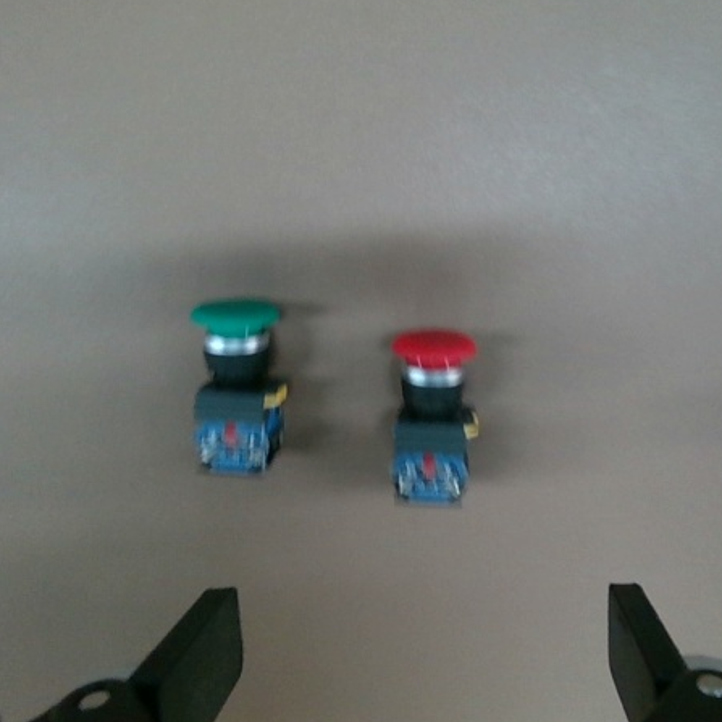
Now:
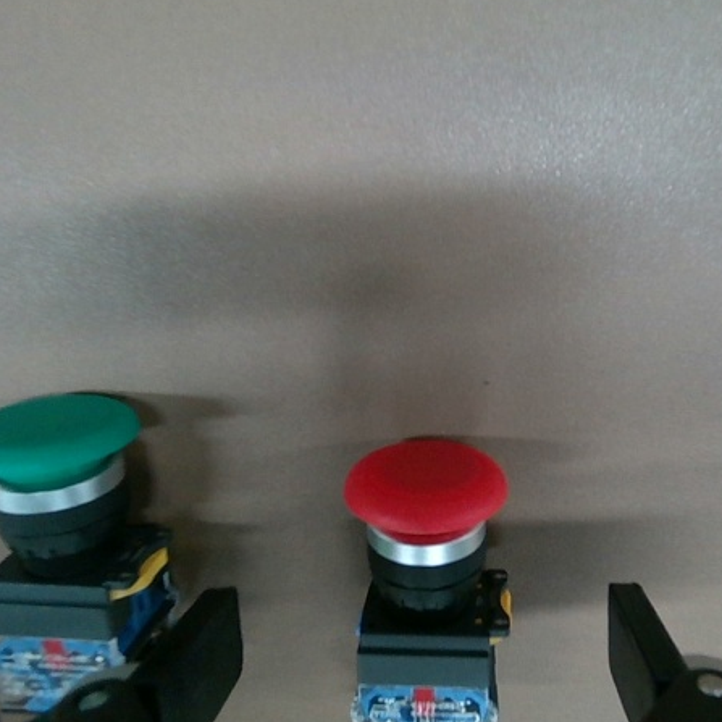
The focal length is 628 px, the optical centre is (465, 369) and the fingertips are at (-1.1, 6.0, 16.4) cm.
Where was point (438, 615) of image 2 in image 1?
[437, 415]
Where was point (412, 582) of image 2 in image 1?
[425, 396]
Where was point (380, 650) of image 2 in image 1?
[405, 428]
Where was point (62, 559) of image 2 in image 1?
[237, 383]
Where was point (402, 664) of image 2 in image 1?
[417, 435]
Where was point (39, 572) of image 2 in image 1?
[225, 389]
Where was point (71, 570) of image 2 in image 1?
[242, 389]
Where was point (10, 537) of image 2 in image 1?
[213, 366]
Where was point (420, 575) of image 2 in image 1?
[429, 393]
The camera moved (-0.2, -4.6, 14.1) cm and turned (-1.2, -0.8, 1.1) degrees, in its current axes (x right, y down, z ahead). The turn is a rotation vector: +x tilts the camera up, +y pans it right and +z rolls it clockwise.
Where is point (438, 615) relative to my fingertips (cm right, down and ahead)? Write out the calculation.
In image 1: (437, 415)
Lens distortion: small
Corrected for the turn = (437, 415) rotated by (1.2, 0.8, -1.1) degrees = (447, 402)
Shift in y = 402 - 615 = -213 px
Pixels from centre = 402 - 369 = 33 px
Depth = (focal length * move down - pixels from centre * move ahead) / shift = (628 * (-4.6) - 33 * 14.1) / (-213) = (-2888.8 - 465.3) / (-213) = -3354.1 / (-213) = 15.7 cm
Right of the camera = (x - centre x) * depth / focal length = (438 - 465) * 15.7 / 628 = -0.7 cm
Down from the camera = (y - centre y) * depth / focal length = (615 - 369) * 15.7 / 628 = 6.1 cm
Offset = (right, down, depth) - fingertips = (-0.7, 6.1, 15.7) - (-1.1, 6.0, 16.4) = (0.4, 0.1, -0.7) cm
Would closing now pinch that exact spot? yes
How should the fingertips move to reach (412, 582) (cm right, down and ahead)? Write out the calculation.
In image 1: (425, 396)
Lens distortion: small
Corrected for the turn = (425, 396) rotated by (1.2, 0.8, -1.1) degrees = (434, 383)
Shift in y = 383 - 582 = -199 px
Pixels from centre = 383 - 369 = 14 px
Depth = (focal length * move down - pixels from centre * move ahead) / shift = (628 * (-4.6) - 14 * 14.1) / (-199) = (-2888.8 - 197.4) / (-199) = -3086.2 / (-199) = 15.5 cm
Right of the camera = (x - centre x) * depth / focal length = (412 - 465) * 15.5 / 628 = -1.3 cm
Down from the camera = (y - centre y) * depth / focal length = (582 - 369) * 15.5 / 628 = 5.3 cm
Offset = (right, down, depth) - fingertips = (-1.3, 5.3, 15.5) - (-1.1, 6.0, 16.4) = (-0.2, -0.7, -0.9) cm
Would closing now pinch that exact spot? yes
